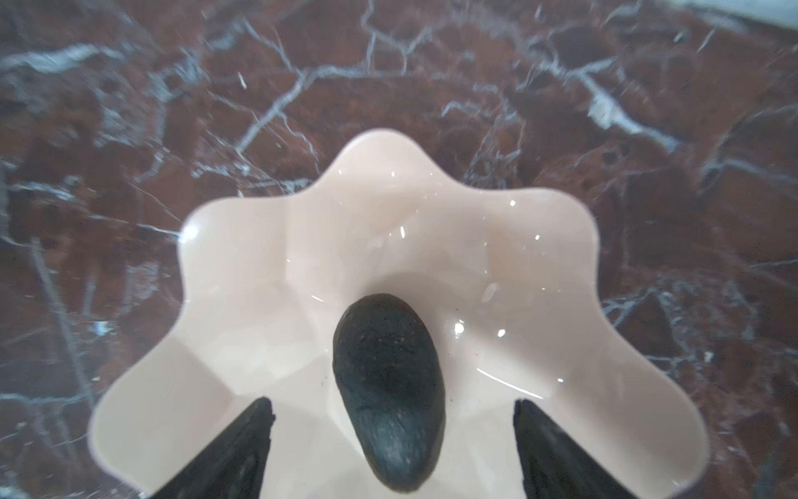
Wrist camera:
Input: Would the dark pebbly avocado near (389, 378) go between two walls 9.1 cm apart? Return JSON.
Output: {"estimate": true}
